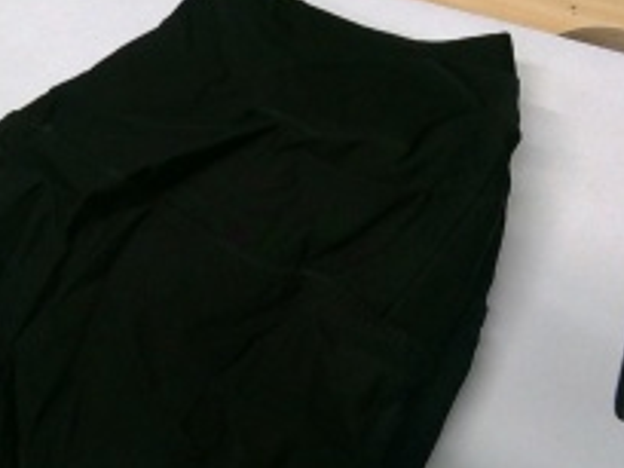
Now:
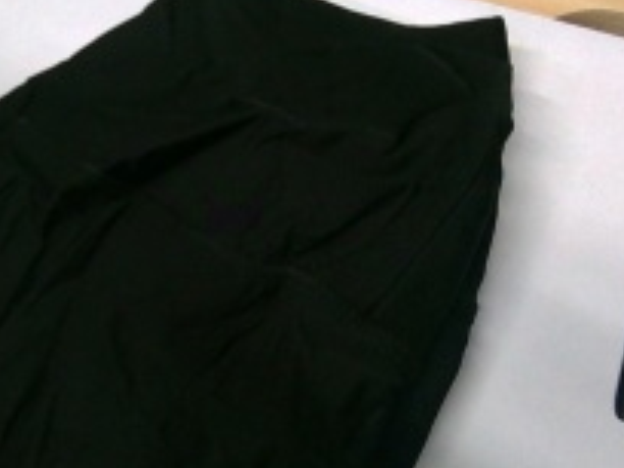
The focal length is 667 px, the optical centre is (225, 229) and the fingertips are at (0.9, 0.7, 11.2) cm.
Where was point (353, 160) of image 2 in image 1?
[367, 168]
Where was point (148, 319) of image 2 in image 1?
[170, 319]
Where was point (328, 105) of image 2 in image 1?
[342, 116]
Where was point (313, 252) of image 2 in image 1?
[330, 255]
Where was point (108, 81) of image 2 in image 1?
[129, 91]
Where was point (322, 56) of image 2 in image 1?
[335, 69]
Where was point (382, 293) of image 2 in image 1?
[396, 295]
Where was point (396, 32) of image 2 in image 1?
[406, 46]
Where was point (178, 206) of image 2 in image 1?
[199, 211]
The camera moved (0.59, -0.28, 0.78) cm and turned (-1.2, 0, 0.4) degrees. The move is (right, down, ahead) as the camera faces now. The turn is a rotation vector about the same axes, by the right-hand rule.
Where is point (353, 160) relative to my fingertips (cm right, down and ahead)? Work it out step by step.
Match in image 1: (367, 168)
Lens distortion: small
Corrected for the turn = (367, 168) rotated by (1.2, 0, -0.4) degrees = (367, 153)
Disparity in x = 367 - 353 = 14 px
Pixels from centre = 367 - 225 = 142 px
Depth = (focal length * move right - pixels from centre * move ahead) / disparity = (667 * 0.59 - 142 * 0.78) / 14 = (393.53 - 110.76) / 14 = 282.77 / 14 = 20.2 cm
Right of the camera = (x - centre x) * depth / focal length = (353 - 225) * 20.2 / 667 = 3.9 cm
Down from the camera = (y - centre y) * depth / focal length = (160 - 229) * 20.2 / 667 = -2.1 cm
From the fingertips = (right, down, depth) - fingertips = (3.9, -2.1, 20.2) - (0.9, 0.7, 11.2) = (3.0, -2.8, 9.0) cm
Between the fingers? no
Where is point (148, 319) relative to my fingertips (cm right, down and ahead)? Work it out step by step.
Match in image 1: (170, 319)
Lens distortion: small
Corrected for the turn = (170, 319) rotated by (1.2, 0, -0.4) degrees = (171, 305)
Disparity in x = 171 - 148 = 23 px
Pixels from centre = 171 - 225 = -54 px
Depth = (focal length * move right - pixels from centre * move ahead) / disparity = (667 * 0.59 - (-54) * 0.78) / 23 = (393.53 - (-42.12)) / 23 = 435.65 / 23 = 18.9 cm
Right of the camera = (x - centre x) * depth / focal length = (148 - 225) * 18.9 / 667 = -2.2 cm
Down from the camera = (y - centre y) * depth / focal length = (319 - 229) * 18.9 / 667 = 2.6 cm
From the fingertips = (right, down, depth) - fingertips = (-2.2, 2.6, 18.9) - (0.9, 0.7, 11.2) = (-3.1, 1.9, 7.7) cm
Between the fingers? no
